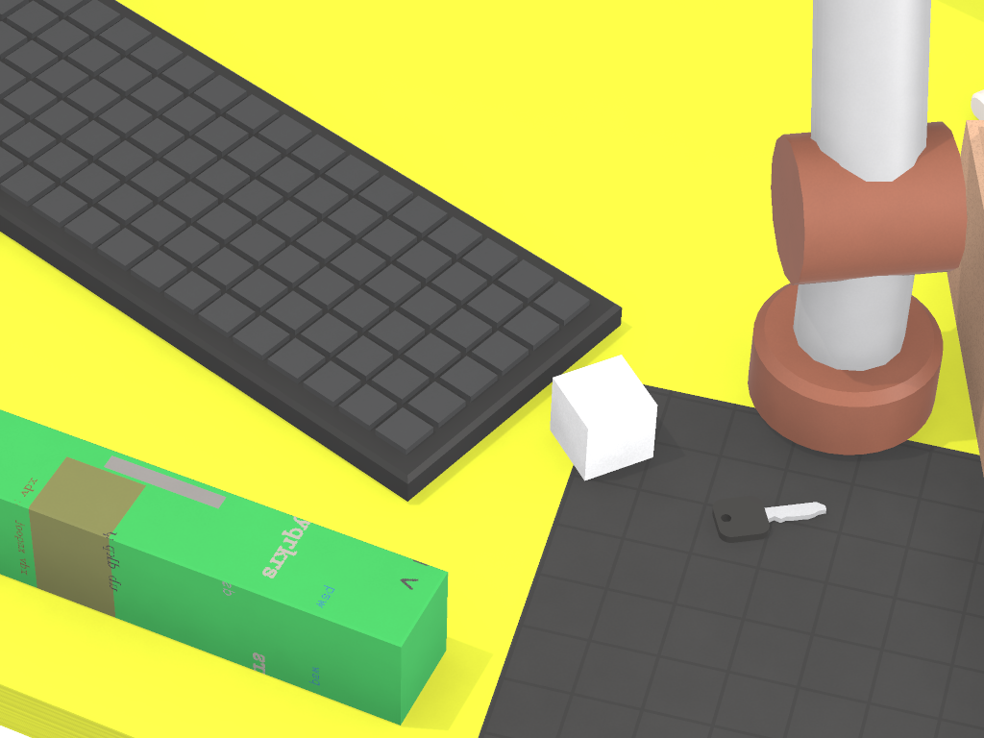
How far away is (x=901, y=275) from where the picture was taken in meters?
1.28

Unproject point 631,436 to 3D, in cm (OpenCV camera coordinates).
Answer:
(5.4, 2.6, 130.6)

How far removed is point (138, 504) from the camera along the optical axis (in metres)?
1.24

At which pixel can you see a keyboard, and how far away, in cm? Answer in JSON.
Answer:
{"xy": [273, 244], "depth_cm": 137.7}

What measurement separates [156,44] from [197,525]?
307 millimetres

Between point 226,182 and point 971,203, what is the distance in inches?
12.08

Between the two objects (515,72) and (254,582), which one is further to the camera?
(515,72)

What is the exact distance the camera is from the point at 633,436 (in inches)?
51.46

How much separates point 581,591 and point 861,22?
23.7 cm

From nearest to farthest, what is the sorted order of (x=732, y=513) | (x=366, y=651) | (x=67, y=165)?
(x=366, y=651) → (x=732, y=513) → (x=67, y=165)

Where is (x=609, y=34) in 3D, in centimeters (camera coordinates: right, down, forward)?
(5.2, -14.9, 150.2)

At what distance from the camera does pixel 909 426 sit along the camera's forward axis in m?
1.32

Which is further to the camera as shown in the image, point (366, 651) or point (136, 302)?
point (136, 302)

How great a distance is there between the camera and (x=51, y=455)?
1.25 metres

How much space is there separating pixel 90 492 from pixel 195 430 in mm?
94

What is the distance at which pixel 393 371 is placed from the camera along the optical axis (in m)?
1.33

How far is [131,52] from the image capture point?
1464mm

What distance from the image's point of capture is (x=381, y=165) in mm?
1417
